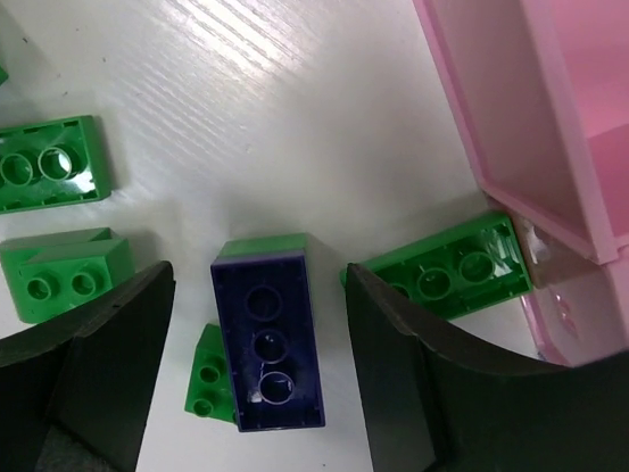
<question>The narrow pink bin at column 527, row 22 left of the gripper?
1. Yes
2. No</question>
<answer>2. No</answer>
